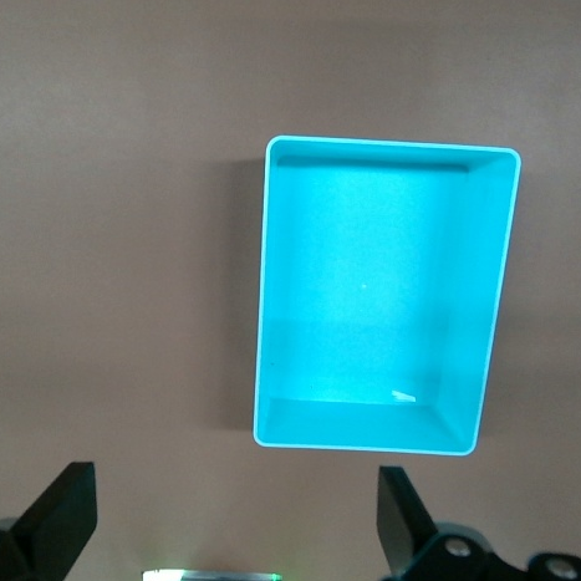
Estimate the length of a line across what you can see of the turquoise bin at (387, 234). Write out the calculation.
True size: about 26.1 cm
Edges: (260, 290), (499, 301)
Apparent size = sqrt((499 - 260)^2 + (301 - 290)^2) = 239 px
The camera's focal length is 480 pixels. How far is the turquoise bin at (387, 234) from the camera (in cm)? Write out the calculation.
Depth = focal length * true size / apparent size = 480 * 26.1 / 239 = 52.4 cm
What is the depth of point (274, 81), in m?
0.522
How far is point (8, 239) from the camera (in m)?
0.565
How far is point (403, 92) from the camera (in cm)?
52.3
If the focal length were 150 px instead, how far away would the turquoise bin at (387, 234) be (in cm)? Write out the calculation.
Depth = focal length * true size / apparent size = 150 * 26.1 / 239 = 16.4 cm
